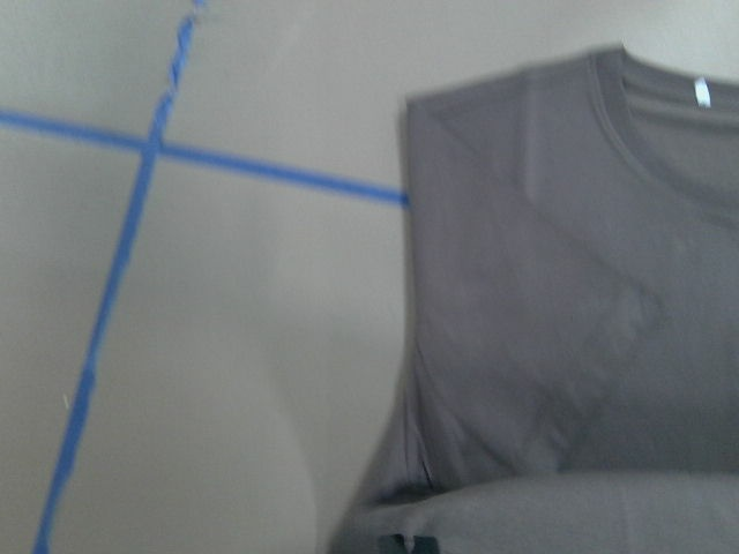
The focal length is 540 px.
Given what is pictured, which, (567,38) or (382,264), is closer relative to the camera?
(382,264)

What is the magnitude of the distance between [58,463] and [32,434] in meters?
0.022

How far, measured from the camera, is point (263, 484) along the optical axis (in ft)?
1.013

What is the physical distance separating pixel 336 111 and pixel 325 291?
4.97 inches

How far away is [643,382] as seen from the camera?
1.077 feet

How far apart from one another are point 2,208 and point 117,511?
0.202m

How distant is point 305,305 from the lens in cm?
33.6

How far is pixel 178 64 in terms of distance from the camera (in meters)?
0.364

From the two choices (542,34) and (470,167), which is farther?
(542,34)

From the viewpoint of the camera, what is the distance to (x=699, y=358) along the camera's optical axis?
335mm

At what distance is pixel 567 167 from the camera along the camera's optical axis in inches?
14.24

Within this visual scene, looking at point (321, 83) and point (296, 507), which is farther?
point (321, 83)

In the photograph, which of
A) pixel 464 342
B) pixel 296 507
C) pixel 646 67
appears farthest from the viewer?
pixel 646 67

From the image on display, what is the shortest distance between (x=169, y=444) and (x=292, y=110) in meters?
0.228

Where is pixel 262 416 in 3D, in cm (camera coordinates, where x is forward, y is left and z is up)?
(31.8, 6.4, -8.0)

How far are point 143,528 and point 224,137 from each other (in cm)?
24.2

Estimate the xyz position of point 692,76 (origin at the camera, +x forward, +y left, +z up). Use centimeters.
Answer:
(38.1, -23.0, 14.5)

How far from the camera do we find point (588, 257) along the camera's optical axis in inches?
13.71

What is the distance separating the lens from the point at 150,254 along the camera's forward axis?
33.8 centimetres

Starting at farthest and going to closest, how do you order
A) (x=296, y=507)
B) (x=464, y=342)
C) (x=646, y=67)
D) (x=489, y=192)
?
(x=646, y=67) → (x=489, y=192) → (x=464, y=342) → (x=296, y=507)

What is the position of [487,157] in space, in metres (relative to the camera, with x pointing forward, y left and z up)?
(0.362, -0.079, 0.083)

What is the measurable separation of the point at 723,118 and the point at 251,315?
0.352m

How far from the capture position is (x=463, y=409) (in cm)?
32.0
